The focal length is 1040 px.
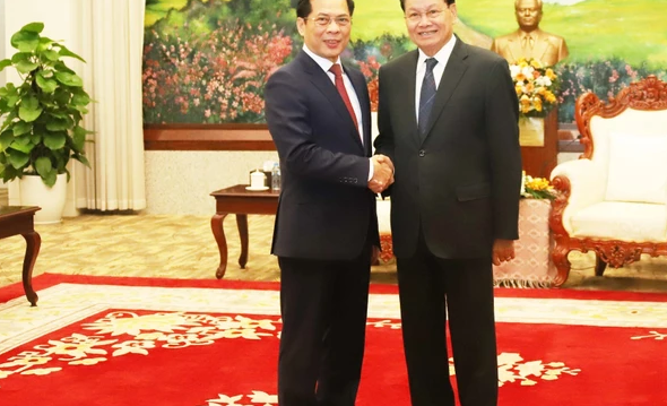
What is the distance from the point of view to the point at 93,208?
31.4 ft

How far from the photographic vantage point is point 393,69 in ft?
10.0

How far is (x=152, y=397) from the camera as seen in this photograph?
387 cm

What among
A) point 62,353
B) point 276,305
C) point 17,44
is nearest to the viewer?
point 62,353

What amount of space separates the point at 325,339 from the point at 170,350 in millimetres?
1612

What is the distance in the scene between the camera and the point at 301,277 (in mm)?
3016

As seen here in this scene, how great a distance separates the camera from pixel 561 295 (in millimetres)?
5614

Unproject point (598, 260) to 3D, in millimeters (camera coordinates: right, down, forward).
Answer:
(1573, 345, 6122)

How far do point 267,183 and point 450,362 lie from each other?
2.62 meters

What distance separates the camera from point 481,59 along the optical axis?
293cm

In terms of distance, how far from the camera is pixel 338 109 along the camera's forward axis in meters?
2.99

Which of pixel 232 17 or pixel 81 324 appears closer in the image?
pixel 81 324

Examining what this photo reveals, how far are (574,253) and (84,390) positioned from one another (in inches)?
156

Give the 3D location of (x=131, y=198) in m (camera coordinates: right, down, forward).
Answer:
(-1.78, -0.05, 9.46)

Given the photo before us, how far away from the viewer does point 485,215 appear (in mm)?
2935

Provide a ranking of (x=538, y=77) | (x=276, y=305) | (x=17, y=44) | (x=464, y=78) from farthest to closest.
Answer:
(x=17, y=44), (x=538, y=77), (x=276, y=305), (x=464, y=78)

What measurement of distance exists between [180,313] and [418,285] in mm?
2490

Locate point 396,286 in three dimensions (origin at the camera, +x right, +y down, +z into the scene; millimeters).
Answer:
(356, 473, 5930)

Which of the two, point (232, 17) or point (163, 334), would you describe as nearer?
point (163, 334)

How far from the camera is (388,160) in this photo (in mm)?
2911

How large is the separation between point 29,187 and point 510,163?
6594 mm

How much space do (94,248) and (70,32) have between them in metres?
2.51
